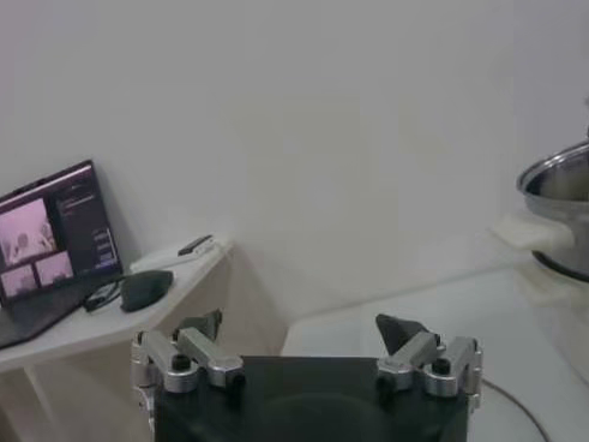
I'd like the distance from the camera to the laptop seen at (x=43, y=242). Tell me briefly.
86.6cm from the camera.
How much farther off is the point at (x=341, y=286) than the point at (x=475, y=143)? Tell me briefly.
The gap is 10.8cm.
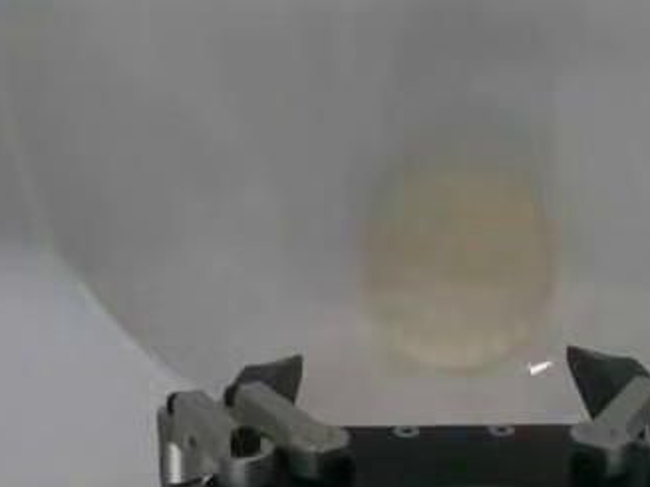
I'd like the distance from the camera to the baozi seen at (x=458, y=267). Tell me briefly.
27.2cm from the camera.
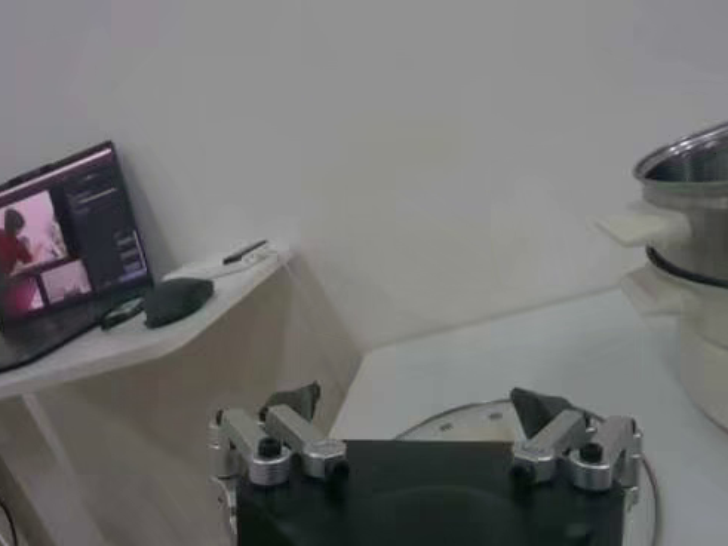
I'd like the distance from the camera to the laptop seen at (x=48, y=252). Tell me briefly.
89.4cm from the camera.
